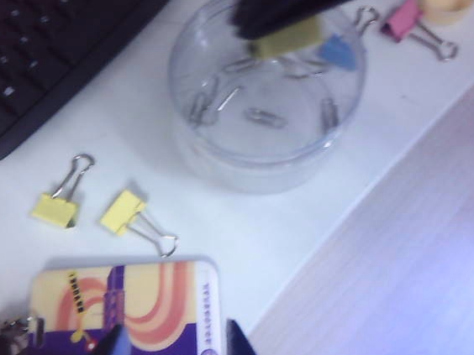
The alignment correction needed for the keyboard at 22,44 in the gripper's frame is 123 mm to the left and 34 mm up.
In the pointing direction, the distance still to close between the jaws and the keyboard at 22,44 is 205 mm.
